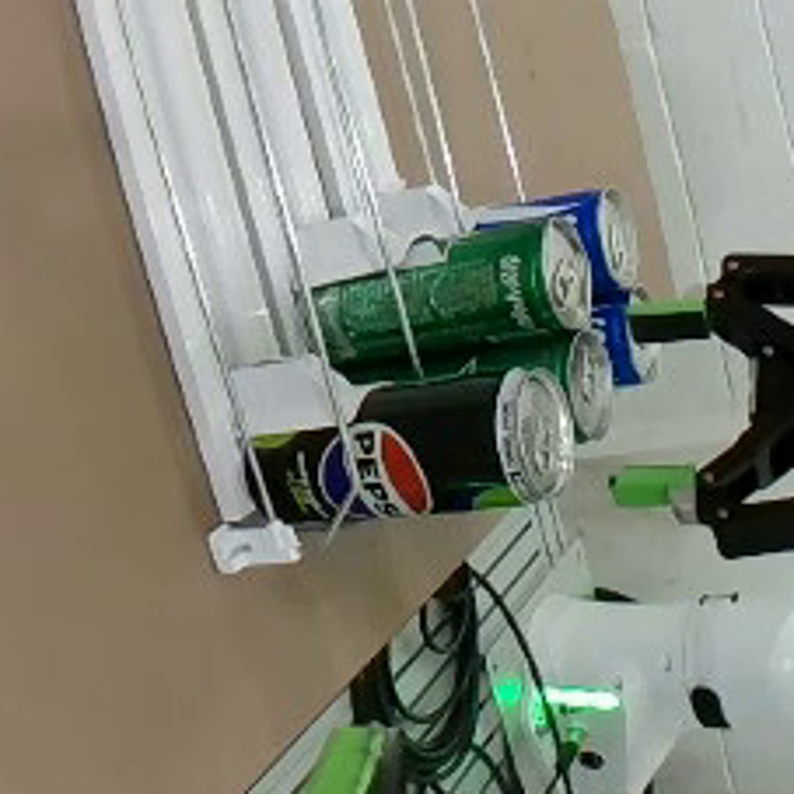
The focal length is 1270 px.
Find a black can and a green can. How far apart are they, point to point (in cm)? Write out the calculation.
Black can: at (473, 442), depth ≈ 48.7 cm
Green can: at (505, 285), depth ≈ 54.3 cm
Difference in the image plane ≈ 6.4 cm
Depth difference = 54.3 - 48.7 = 5.6 cm
Straight-line distance = sqrt(difference in the image plane^2 + depth difference^2) = sqrt(6.4^2 + 5.6^2) = 8.5 cm
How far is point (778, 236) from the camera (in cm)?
208.1
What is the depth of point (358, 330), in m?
0.584
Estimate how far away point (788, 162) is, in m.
2.039
